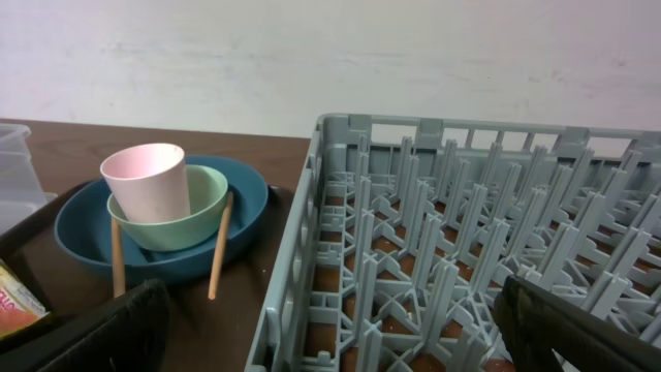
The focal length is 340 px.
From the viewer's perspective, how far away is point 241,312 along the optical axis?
288 mm

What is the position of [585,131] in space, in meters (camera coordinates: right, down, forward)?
(0.335, -0.069, 0.431)

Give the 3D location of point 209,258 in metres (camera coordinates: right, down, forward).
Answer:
(-0.105, 0.066, 0.297)

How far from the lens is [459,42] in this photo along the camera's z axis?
0.534 meters

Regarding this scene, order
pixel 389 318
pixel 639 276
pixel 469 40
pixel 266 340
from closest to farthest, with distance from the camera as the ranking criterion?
1. pixel 266 340
2. pixel 389 318
3. pixel 639 276
4. pixel 469 40

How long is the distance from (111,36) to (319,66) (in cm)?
35.5

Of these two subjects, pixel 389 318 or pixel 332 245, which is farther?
pixel 332 245

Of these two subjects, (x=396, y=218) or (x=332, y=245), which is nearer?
(x=332, y=245)

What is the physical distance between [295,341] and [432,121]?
326 millimetres

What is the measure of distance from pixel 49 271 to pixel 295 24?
45.5cm

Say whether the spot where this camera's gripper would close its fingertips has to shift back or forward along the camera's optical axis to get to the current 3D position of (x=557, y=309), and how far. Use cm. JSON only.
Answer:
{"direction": "back", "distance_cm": 2.2}

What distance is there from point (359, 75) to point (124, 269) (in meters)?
0.448

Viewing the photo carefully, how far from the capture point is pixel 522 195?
434 millimetres

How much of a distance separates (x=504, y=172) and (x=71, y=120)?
0.765 meters

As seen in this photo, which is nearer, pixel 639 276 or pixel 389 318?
pixel 389 318

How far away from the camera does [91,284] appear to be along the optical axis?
306mm

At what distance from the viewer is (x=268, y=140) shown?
2.003ft

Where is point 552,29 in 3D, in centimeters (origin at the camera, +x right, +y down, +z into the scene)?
(35.1, -24.2, 51.8)

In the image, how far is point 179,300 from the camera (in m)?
0.297

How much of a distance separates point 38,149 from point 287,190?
430mm

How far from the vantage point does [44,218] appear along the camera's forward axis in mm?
374

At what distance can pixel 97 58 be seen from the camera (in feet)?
1.896

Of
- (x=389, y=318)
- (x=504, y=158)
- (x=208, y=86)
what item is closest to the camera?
(x=389, y=318)

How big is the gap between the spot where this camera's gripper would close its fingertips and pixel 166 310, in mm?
46

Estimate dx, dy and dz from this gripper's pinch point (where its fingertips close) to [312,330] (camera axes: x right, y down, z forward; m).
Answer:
(-0.012, 0.084, 0.177)

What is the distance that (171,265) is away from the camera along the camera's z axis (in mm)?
277

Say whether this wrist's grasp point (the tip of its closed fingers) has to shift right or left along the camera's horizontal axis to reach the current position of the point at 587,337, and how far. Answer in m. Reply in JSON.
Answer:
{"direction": "right", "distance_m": 0.051}
